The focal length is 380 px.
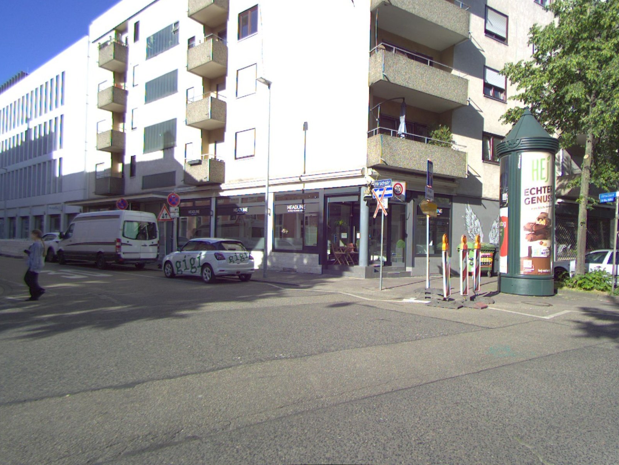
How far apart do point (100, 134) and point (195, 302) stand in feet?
73.7

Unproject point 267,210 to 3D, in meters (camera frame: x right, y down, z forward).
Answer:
(-1.91, -0.95, 17.46)

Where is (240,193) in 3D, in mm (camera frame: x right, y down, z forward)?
(-3335, -1819, 18766)

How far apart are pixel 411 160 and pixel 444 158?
1803 millimetres

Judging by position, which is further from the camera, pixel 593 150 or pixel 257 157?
pixel 257 157

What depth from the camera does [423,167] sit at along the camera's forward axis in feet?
48.2

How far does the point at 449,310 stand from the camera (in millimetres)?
8080

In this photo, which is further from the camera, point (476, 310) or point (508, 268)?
point (508, 268)

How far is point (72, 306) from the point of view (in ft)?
27.0

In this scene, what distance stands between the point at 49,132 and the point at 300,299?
117 ft

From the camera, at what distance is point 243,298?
9.56 metres

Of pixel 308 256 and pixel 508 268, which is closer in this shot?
pixel 508 268

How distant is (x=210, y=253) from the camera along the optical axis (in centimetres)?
1287

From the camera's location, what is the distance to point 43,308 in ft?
26.6

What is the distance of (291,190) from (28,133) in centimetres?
3437

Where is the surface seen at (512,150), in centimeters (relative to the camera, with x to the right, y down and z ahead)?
(596, -230, 1083)

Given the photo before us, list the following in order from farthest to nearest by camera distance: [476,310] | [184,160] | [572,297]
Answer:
[184,160] > [572,297] > [476,310]

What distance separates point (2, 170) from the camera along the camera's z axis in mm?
42785

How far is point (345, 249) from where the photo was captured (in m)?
16.6

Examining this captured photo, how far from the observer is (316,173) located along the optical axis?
51.4ft

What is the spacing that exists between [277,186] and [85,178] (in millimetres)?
20267

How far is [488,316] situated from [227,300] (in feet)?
19.0

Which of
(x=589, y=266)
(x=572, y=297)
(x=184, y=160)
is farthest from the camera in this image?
(x=184, y=160)
